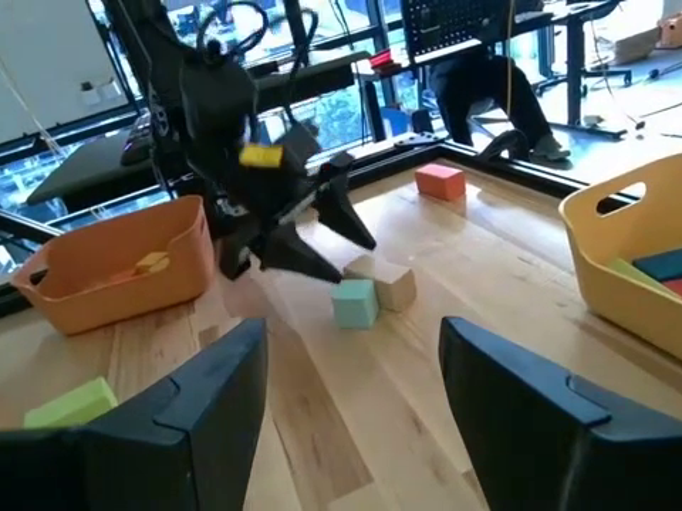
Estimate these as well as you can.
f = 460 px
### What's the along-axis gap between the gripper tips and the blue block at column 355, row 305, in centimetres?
Approx. 24.5 centimetres.

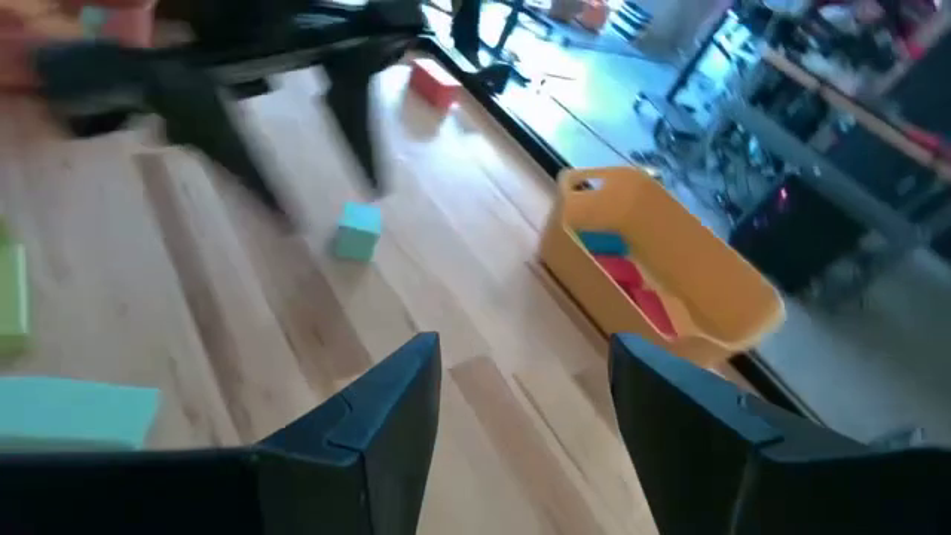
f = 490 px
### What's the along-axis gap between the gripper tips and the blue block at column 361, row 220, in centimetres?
Approx. 24.6 centimetres.

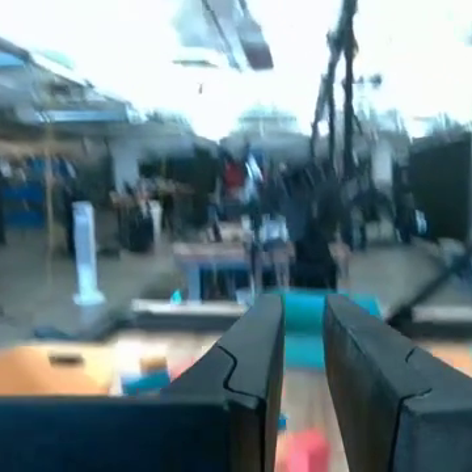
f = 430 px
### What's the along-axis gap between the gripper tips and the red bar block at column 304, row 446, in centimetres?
Approx. 22.4 centimetres.

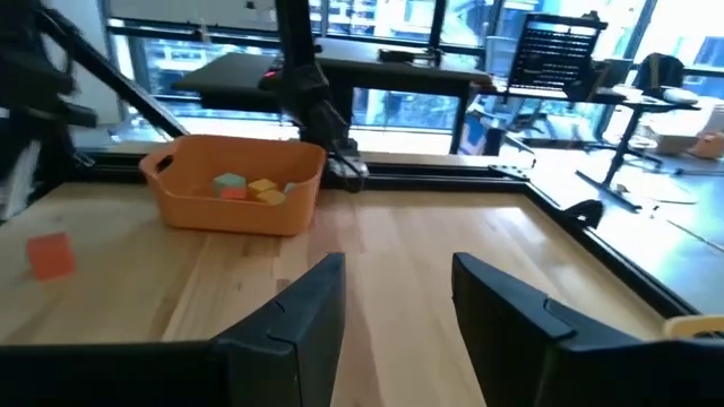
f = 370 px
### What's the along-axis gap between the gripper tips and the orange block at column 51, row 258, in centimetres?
Approx. 21.0 centimetres.

